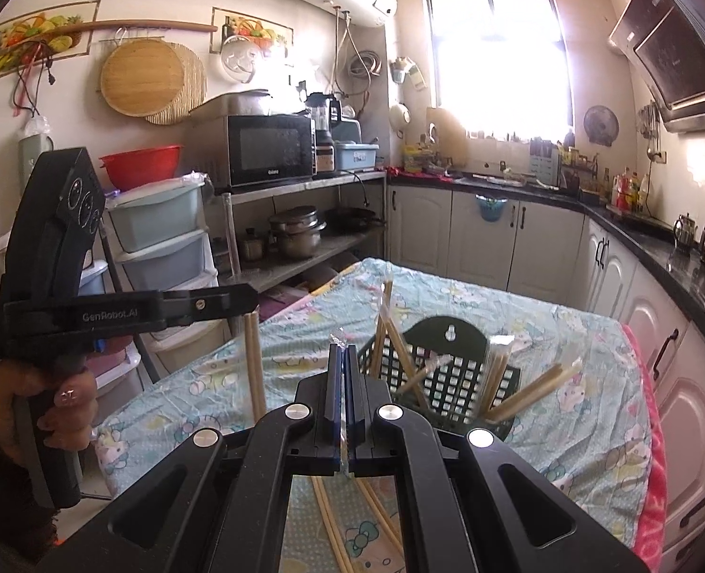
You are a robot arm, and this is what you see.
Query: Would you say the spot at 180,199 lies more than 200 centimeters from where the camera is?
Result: No
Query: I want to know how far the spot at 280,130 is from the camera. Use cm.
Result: About 96.2 centimeters from the camera.
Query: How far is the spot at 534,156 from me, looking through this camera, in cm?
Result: The spot at 534,156 sits about 163.6 centimeters away.
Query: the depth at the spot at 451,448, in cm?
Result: 7.0 centimeters from the camera.
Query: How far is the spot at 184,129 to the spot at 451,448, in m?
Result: About 1.343 meters.
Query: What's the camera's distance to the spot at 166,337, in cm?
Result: Its depth is about 83.1 centimeters.
